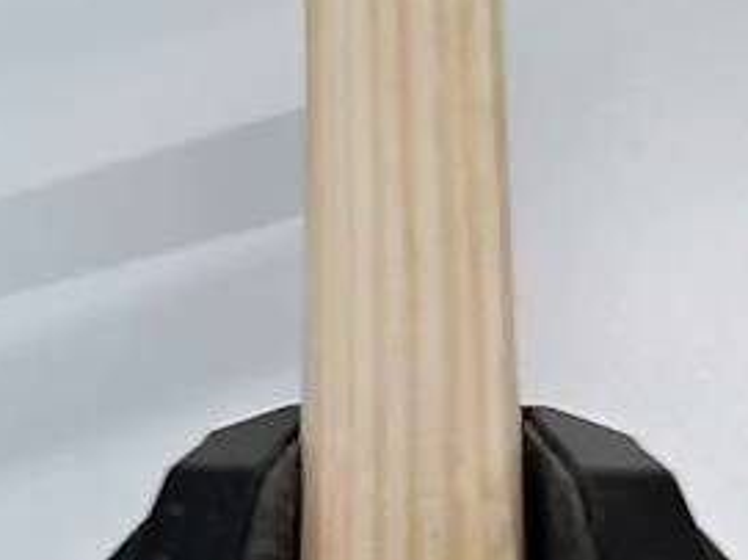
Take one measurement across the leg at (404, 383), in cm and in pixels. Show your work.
True size: about 2.1 cm
Endpoints: (307, 383), (517, 383)
Size in the image = 517 - 307 = 210 px
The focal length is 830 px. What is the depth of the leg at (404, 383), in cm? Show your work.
Depth = focal length * true size / size in the image = 830 * 2.1 / 210 = 8.3 cm
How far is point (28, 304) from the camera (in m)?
0.193
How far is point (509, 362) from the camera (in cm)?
8.5
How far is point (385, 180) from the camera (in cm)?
9.0
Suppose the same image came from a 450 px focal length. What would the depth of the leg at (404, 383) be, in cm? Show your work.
Depth = focal length * true size / size in the image = 450 * 2.1 / 210 = 4.5 cm
